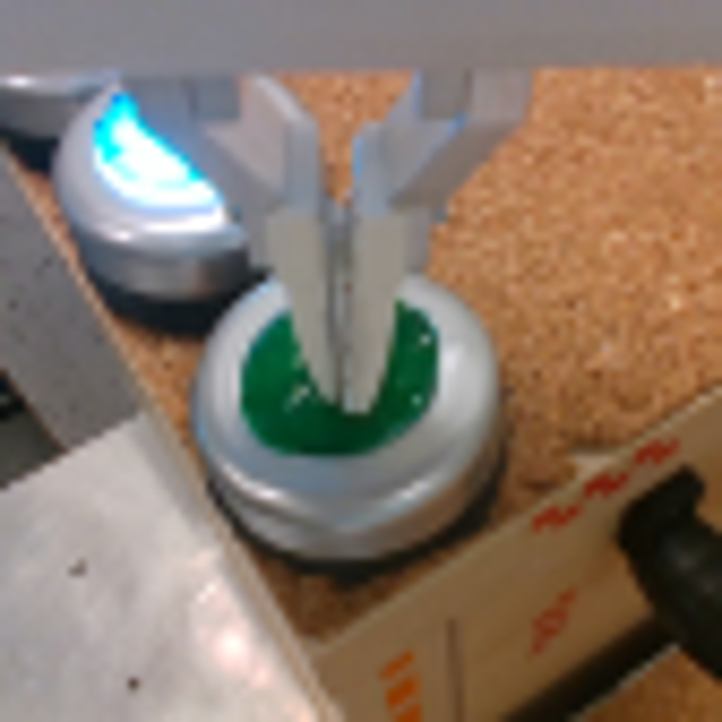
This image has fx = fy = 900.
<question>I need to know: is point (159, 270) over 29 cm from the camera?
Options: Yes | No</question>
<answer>No</answer>
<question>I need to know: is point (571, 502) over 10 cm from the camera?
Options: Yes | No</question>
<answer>Yes</answer>
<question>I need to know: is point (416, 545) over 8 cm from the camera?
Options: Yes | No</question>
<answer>Yes</answer>
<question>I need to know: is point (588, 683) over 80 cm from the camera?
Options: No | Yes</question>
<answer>No</answer>
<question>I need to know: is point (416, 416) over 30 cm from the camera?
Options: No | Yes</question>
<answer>No</answer>
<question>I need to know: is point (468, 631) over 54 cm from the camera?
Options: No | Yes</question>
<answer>No</answer>
